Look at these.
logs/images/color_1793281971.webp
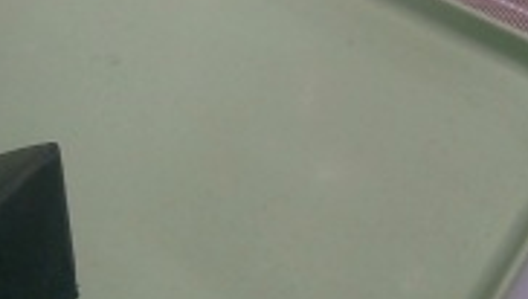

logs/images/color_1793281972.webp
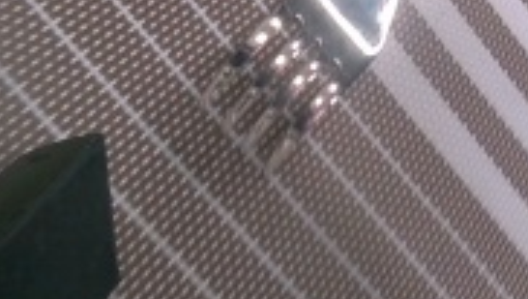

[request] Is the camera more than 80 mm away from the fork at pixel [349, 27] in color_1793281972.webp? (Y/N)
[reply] Y
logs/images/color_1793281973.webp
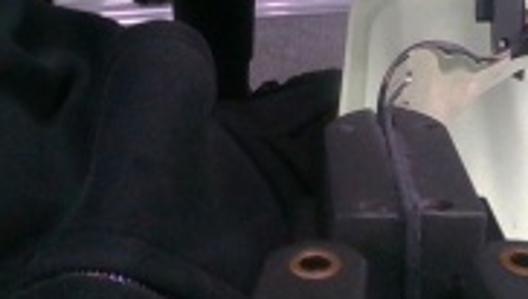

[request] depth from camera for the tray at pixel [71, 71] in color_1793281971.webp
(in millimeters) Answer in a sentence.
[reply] The tray at pixel [71, 71] in color_1793281971.webp is at a depth of 253 mm.
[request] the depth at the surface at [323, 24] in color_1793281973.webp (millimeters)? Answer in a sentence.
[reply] From the lens, the surface at [323, 24] in color_1793281973.webp is about 1565 mm away.
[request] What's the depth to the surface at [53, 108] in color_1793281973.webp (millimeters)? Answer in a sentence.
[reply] Measured from the camera, the surface at [53, 108] in color_1793281973.webp is 321 mm away.
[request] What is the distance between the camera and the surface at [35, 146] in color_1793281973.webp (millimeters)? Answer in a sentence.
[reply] The surface at [35, 146] in color_1793281973.webp sits 287 mm from the camera.
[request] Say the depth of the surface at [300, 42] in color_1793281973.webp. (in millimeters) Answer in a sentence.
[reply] The range from the camera to the surface at [300, 42] in color_1793281973.webp is 1543 mm.
